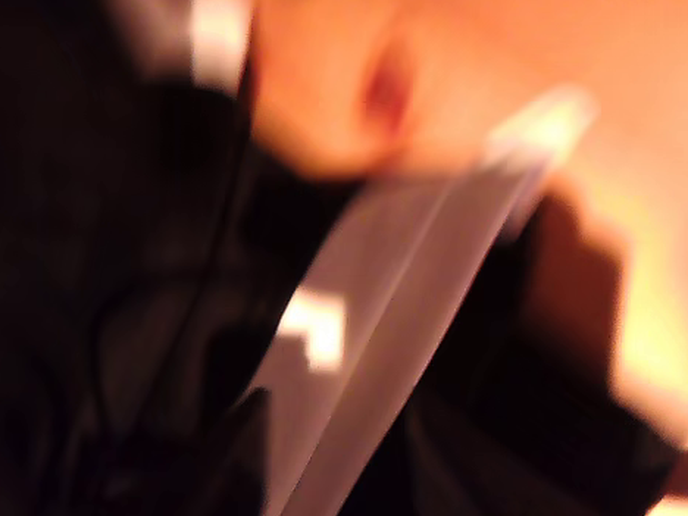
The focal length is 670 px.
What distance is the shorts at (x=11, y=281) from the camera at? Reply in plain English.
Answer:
Looking through the camera, the shorts at (x=11, y=281) are about 231 millimeters away.
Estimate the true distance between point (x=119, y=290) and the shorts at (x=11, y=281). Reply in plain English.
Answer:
From point (x=119, y=290) to the shorts at (x=11, y=281) it is 43 millimeters.
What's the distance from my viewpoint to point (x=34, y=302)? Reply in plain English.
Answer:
The distance between the lens and point (x=34, y=302) is 227 millimeters.
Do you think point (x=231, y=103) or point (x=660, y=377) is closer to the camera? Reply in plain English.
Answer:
Measured from the camera, the closer of point (x=231, y=103) and point (x=660, y=377) is point (x=660, y=377).
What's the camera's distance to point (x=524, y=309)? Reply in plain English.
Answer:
The distance from the camera to point (x=524, y=309) is 195 millimeters.
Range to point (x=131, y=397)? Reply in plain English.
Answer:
Along the camera's viewing axis, point (x=131, y=397) is 212 millimeters out.
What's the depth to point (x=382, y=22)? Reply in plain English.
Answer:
Judging by eye, point (x=382, y=22) is 220 millimeters from the camera.
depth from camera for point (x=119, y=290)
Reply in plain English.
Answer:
The camera is separated from point (x=119, y=290) by 220 millimeters.
